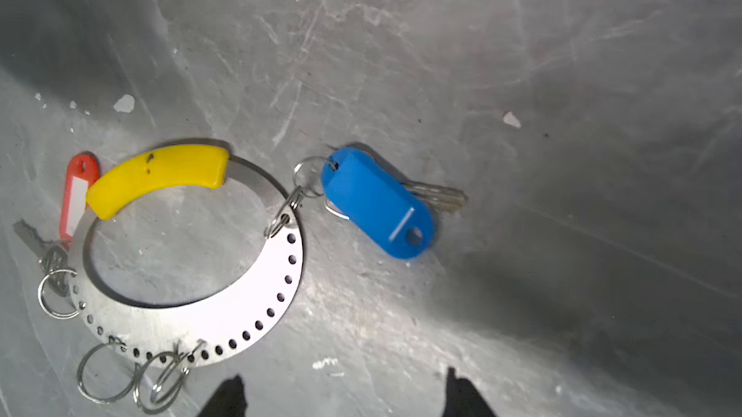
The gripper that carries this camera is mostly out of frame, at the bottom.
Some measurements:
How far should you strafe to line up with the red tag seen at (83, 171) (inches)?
Left: 5.2in
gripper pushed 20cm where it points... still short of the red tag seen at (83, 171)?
Nope
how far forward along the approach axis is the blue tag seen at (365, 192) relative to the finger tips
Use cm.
Roughly 7.2cm
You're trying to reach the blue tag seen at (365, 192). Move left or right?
Right
